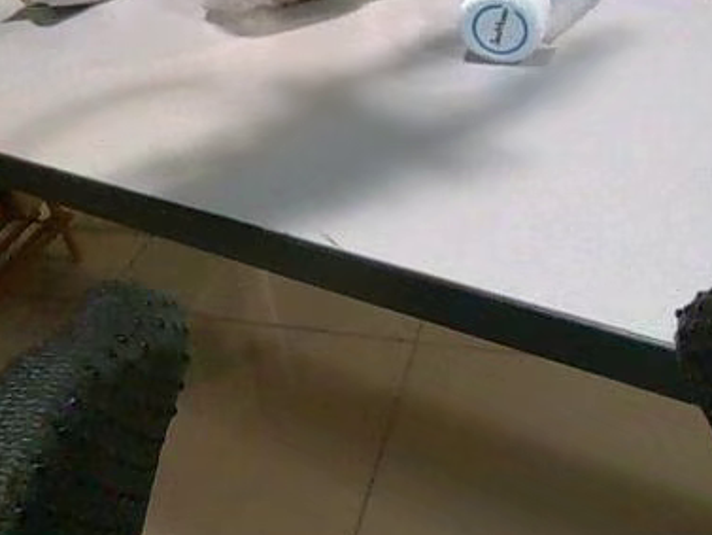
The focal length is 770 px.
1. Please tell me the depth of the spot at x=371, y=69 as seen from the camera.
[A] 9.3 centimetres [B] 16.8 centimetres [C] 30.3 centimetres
C
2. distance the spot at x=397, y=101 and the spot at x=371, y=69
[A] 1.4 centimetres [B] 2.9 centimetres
B
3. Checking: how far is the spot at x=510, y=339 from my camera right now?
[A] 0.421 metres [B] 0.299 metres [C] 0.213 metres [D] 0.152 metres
C
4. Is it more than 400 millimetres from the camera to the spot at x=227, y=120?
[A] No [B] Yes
A
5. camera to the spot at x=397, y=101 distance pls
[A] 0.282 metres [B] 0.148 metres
A
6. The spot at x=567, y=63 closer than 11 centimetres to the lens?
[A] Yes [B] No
B
